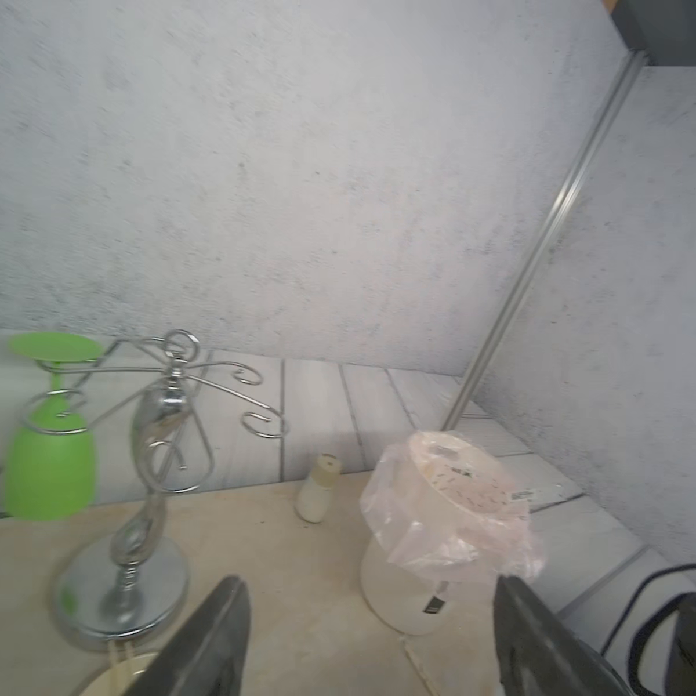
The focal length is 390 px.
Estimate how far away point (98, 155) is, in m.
0.42
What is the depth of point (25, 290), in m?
0.44
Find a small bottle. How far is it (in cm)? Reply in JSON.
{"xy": [315, 496], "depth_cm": 69.3}
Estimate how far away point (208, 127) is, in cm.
45.9
